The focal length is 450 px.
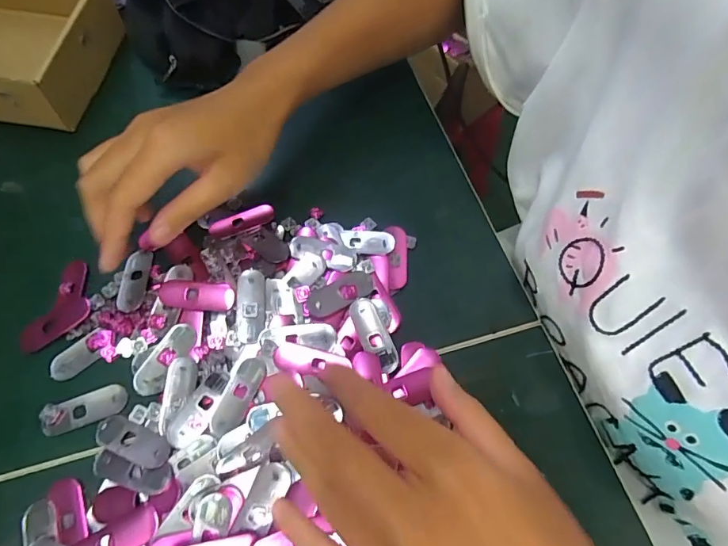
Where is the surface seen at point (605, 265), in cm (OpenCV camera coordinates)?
(12.8, -0.4, 24.5)

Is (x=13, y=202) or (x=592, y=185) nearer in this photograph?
(x=592, y=185)

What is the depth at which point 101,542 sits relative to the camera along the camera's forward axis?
23.4 cm

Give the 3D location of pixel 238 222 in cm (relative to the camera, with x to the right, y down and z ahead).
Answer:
(-9.5, -3.8, 33.1)

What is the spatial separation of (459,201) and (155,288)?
238mm

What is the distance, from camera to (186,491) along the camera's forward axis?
0.24 metres

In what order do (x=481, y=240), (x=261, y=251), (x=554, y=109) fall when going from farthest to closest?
1. (x=481, y=240)
2. (x=261, y=251)
3. (x=554, y=109)

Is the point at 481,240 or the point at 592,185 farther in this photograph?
the point at 481,240

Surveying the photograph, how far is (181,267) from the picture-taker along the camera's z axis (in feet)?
0.98

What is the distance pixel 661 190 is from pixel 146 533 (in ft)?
1.03

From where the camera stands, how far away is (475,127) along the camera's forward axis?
0.73m

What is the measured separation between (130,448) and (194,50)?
1.019 feet

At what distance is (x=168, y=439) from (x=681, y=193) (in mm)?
295

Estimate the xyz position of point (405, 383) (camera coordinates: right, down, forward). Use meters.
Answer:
(0.025, 0.069, 0.280)

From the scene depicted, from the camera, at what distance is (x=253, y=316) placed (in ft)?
0.95

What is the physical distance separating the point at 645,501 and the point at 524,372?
106 millimetres

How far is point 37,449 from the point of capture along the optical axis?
258mm

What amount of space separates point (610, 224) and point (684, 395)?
92 millimetres

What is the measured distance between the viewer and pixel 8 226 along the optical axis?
31.5cm

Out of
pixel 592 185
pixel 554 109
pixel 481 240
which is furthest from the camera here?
pixel 481 240

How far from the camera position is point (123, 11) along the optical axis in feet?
1.39

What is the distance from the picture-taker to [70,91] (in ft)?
1.14

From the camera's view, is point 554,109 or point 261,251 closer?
point 554,109
